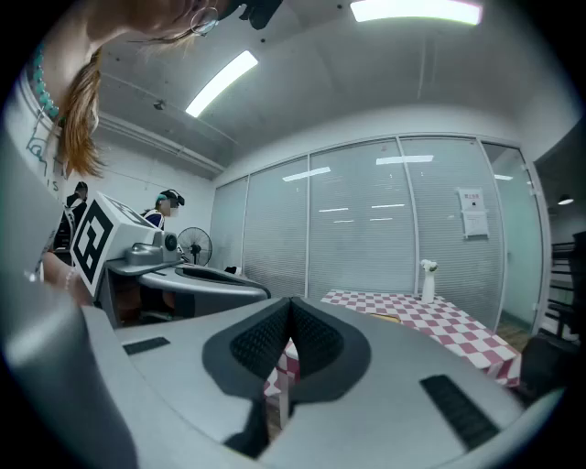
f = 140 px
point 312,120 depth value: 1.72 m
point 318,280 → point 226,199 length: 2.19 m
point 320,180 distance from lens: 1.56 m
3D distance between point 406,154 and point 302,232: 1.43 m
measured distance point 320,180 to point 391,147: 0.90 m
